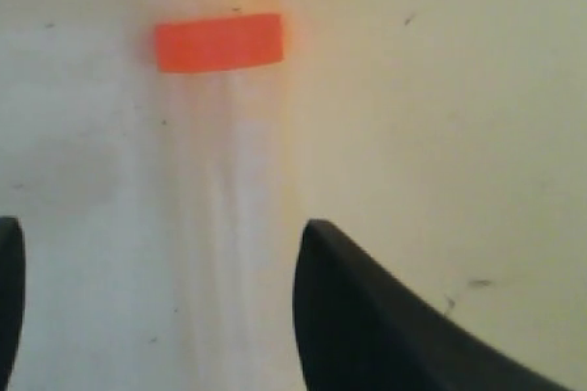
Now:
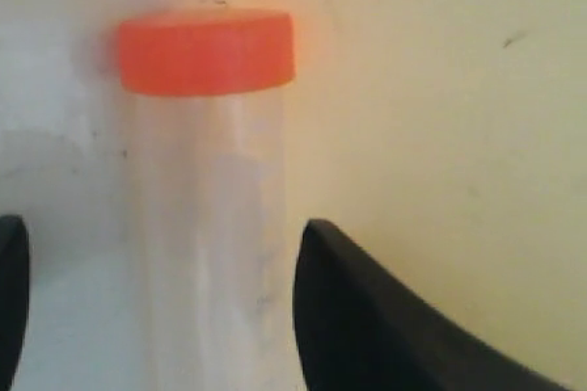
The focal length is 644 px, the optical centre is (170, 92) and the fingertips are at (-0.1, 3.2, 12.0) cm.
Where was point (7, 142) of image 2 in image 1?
[79, 112]
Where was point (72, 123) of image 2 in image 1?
[124, 99]
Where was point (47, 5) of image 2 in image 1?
[108, 16]
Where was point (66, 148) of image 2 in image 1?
[122, 116]
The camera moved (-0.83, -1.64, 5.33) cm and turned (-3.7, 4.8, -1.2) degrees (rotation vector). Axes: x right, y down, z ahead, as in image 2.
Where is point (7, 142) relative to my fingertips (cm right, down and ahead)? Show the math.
Match in image 1: (79, 112)
Lens distortion: small
With the camera's turn undone = (79, 112) rotated by (3.7, -4.8, 1.2) degrees = (23, 68)
Disparity in y = 68 − 142 = -74 px
Pixels from centre = 68 − 92 = -24 px
Depth = (focal length × move down − pixels from centre × move ahead) ÷ disparity = (644 × (-1.64) − (-24) × 5.33) ÷ (-74) = (-1056.16 − (-127.92)) ÷ (-74) = -928.24 ÷ (-74) = 12.5 cm
Right of the camera = (x − centre x) × depth ÷ focal length = (7 − 170) × 12.5 ÷ 644 = -3.2 cm
Down from the camera = (y − centre y) × depth ÷ focal length = (142 − 92) × 12.5 ÷ 644 = 1.0 cm
Offset = (right, down, depth) − fingertips = (-3.2, 1.0, 12.5) − (-0.1, 3.2, 12.0) = (-3.1, -2.2, 0.5) cm
Between the fingers? maybe
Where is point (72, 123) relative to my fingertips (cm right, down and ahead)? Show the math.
Match in image 1: (124, 99)
Lens distortion: small
With the camera's turn undone = (124, 99) rotated by (3.7, -4.8, 1.2) degrees = (69, 56)
Disparity in y = 56 − 123 = -67 px
Pixels from centre = 56 − 92 = -36 px
Depth = (focal length × move down − pixels from centre × move ahead) ÷ disparity = (644 × (-1.64) − (-36) × 5.33) ÷ (-67) = (-1056.16 − (-191.88)) ÷ (-67) = -864.28 ÷ (-67) = 12.9 cm
Right of the camera = (x − centre x) × depth ÷ focal length = (72 − 170) × 12.9 ÷ 644 = -2.0 cm
Down from the camera = (y − centre y) × depth ÷ focal length = (123 − 92) × 12.9 ÷ 644 = 0.6 cm
Offset = (right, down, depth) − fingertips = (-2.0, 0.6, 12.9) − (-0.1, 3.2, 12.0) = (-1.9, -2.6, 0.9) cm
Between the fingers? no
